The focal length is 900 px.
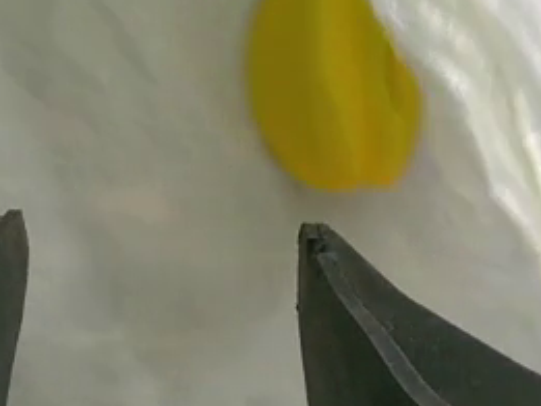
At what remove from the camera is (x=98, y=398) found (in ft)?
0.93

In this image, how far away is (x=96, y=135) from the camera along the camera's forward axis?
0.29 metres

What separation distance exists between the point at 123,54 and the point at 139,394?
0.11 metres

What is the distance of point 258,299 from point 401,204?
0.09 metres

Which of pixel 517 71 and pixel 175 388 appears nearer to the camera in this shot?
pixel 517 71

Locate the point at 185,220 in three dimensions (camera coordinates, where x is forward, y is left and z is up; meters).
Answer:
(0.314, 0.030, -0.006)

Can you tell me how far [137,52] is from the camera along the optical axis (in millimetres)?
305

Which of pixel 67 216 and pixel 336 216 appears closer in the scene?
pixel 67 216

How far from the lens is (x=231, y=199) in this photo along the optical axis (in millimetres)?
329

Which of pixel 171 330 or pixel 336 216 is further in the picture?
pixel 336 216

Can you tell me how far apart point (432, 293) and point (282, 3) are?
14.7cm

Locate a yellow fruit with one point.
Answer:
[332,79]

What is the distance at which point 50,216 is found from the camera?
0.28 metres

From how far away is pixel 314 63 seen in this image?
33.2cm

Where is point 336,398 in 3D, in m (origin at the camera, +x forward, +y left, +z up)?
(0.105, -0.007, -0.022)

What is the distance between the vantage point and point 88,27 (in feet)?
0.96

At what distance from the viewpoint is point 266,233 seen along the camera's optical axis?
34.0 centimetres
